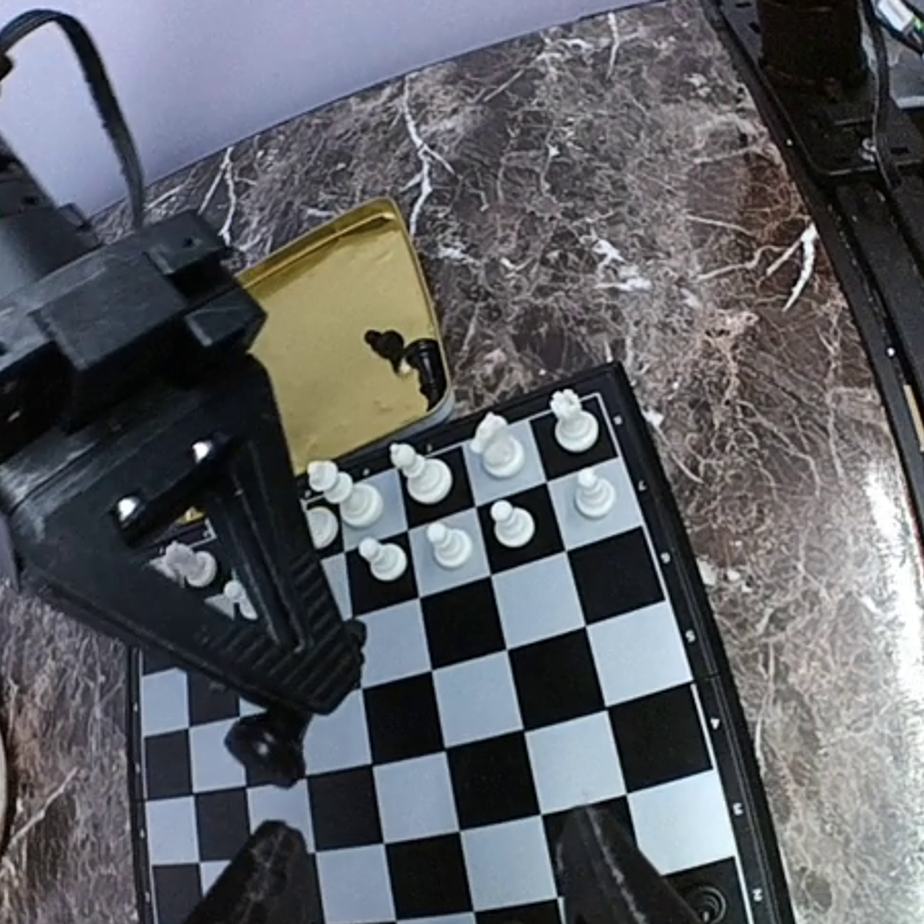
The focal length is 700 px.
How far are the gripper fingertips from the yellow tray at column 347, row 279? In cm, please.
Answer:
36.5
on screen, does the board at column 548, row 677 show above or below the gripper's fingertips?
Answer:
above
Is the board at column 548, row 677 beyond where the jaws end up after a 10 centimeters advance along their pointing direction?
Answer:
yes
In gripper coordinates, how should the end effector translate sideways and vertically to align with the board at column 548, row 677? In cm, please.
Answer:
4.4 to the right, 8.3 down
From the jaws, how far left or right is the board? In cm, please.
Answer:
4.4 to the right
